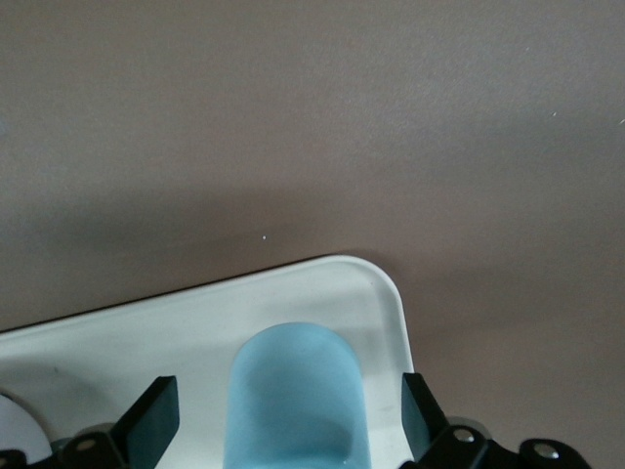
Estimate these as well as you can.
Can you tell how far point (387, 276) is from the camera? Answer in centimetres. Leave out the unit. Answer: 21
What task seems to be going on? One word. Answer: Grasping
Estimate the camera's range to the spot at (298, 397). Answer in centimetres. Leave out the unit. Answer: 16
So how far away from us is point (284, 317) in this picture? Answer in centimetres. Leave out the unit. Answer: 21
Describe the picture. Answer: Two black gripper fingers reach over a white tray holding a rounded light blue object, on a plain brownish-grey surface.
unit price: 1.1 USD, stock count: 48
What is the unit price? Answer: The unit price is 1.1 USD.
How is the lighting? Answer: The lighting is rather dim, with soft shadows on the surface.
